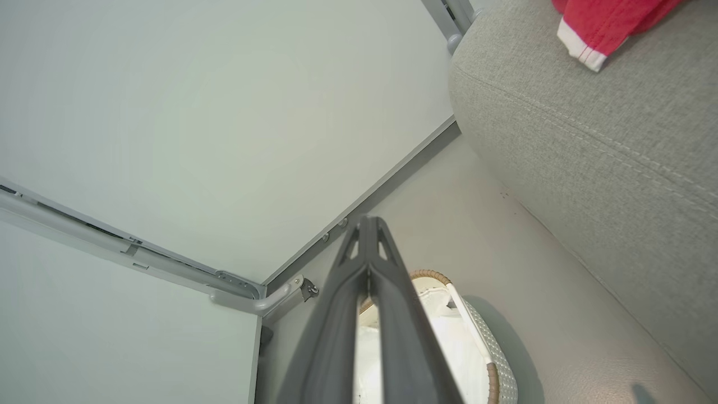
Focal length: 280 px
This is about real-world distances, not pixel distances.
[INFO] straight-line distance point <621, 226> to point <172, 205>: 88.6 cm
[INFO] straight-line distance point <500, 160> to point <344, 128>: 44.0 cm
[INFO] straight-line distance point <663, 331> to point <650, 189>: 14.8 cm
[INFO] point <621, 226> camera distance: 18.2 cm
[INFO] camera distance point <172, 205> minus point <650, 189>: 58.6 cm
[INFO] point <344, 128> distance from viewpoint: 69.1 cm
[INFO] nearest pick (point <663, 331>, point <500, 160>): Point <663, 331>
